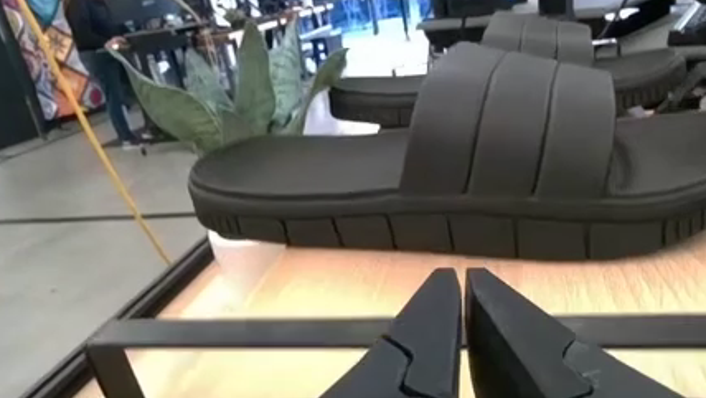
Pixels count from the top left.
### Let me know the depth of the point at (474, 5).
120.4 cm

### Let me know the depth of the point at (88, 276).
262.7 cm

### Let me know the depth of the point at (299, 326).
13.7 cm

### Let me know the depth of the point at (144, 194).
354.3 cm

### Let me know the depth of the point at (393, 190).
21.7 cm

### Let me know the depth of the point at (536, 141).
18.3 cm

